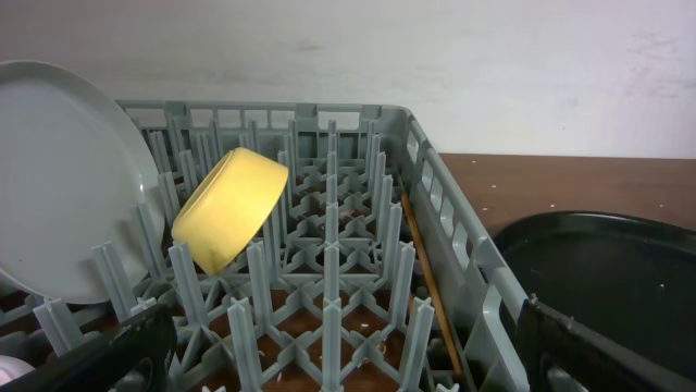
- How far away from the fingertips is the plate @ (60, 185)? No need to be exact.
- 314 millimetres
